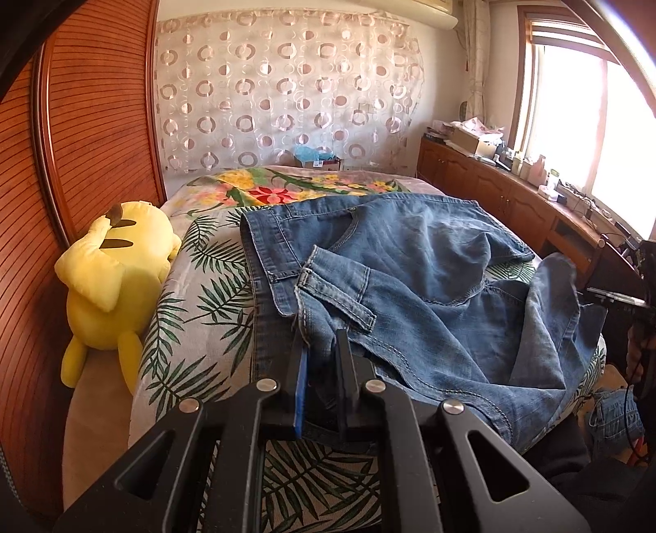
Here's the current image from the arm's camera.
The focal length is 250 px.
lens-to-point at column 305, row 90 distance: 158 cm
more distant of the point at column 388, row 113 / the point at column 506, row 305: The point at column 388, row 113
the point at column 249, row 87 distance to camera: 148 cm
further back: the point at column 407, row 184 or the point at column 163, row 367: The point at column 407, row 184
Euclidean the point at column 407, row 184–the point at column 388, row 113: 88 cm
